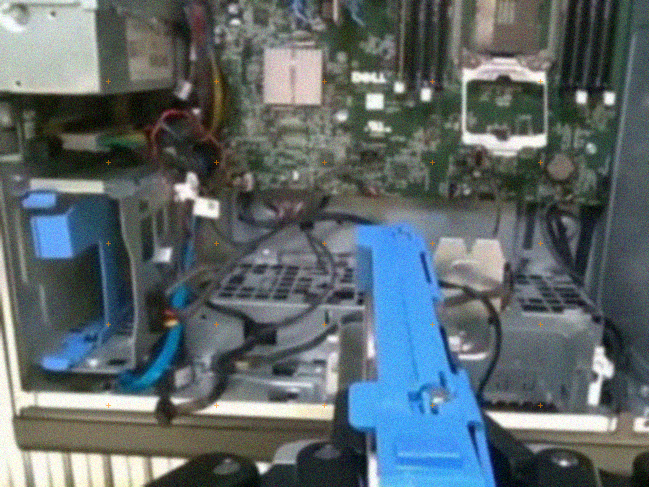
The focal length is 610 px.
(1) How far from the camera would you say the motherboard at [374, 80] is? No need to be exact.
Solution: 47 centimeters
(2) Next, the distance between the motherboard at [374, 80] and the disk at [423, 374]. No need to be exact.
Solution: 36 centimeters
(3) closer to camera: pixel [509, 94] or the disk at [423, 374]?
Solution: The disk at [423, 374]
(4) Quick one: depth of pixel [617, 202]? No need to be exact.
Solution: 45 centimeters
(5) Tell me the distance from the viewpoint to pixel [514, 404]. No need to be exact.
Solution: 42 centimeters
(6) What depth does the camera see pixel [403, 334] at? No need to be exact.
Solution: 16 centimeters
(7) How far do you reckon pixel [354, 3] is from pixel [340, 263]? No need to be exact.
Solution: 21 centimeters
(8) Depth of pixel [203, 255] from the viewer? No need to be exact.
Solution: 49 centimeters
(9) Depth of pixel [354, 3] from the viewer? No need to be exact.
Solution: 44 centimeters
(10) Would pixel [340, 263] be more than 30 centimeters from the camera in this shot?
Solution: Yes
